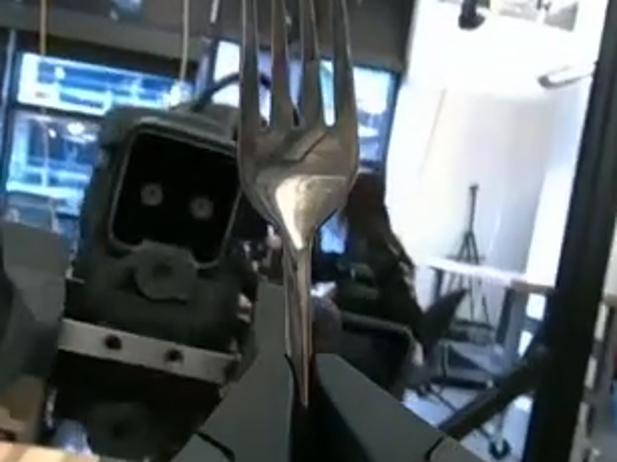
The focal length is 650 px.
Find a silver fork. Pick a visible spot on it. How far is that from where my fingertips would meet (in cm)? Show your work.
Where the fingertips would meet: at (302, 385), depth: about 11.0 cm
Silver fork: at (300, 153), depth: about 11.5 cm
Ahead = object depth - fingertip depth = 11.5 - 11.0 = 0.5 cm
Right of the fingertips: about 0.0 cm
Down from the fingertips: about -4.0 cm
Distance = sqrt(ahead^2 + right^2 + down^2) = sqrt(0.5^2 + 0.0^2 + (-4.0)^2) = 4.0 cm
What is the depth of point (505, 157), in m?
4.314
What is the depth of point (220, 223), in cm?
23.8
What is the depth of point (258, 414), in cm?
8.1
